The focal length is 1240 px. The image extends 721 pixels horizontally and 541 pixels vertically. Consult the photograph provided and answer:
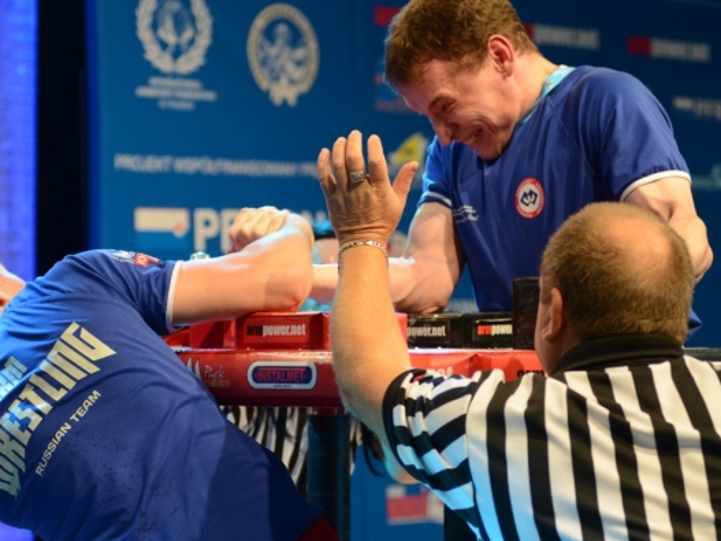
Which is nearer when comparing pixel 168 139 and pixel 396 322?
pixel 396 322

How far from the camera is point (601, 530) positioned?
1.45m

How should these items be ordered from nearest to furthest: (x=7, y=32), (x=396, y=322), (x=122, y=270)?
(x=396, y=322)
(x=122, y=270)
(x=7, y=32)

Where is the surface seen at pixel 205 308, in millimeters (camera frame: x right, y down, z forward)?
(-256, 63, 2052)

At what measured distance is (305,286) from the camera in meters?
2.13

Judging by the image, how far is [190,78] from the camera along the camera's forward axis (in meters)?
4.31

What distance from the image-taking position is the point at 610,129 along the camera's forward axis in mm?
2267

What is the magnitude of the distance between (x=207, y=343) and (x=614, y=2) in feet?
12.0

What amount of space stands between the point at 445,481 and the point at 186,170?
112 inches

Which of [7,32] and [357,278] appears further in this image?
[7,32]

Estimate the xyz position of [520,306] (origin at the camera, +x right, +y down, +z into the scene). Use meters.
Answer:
(0.25, 0.06, 1.95)

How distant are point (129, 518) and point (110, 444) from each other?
0.38 ft

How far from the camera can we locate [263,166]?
446 cm

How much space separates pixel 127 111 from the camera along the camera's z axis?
163 inches

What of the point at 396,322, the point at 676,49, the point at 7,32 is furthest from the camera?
the point at 676,49

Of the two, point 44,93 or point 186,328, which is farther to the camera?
point 44,93

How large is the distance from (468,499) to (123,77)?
2902 mm

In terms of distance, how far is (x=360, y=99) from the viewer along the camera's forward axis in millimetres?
4697

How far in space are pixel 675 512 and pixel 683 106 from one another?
14.3ft

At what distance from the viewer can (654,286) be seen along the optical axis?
1504mm

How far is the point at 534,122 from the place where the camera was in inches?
94.9

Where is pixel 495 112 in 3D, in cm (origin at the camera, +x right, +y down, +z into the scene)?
(26, -30, 240)

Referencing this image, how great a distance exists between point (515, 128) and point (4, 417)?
44.3 inches
